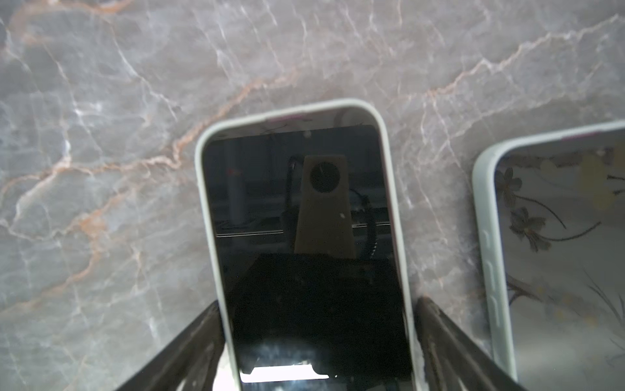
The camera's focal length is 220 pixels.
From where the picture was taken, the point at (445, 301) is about 100 mm away.
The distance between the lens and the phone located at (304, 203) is 89 mm.
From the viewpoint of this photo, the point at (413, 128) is 98 mm away.
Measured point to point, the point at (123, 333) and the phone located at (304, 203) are 100 mm apart.
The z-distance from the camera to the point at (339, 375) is 88 mm.
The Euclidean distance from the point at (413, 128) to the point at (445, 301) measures 74 mm.
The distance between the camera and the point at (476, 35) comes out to 96 mm.
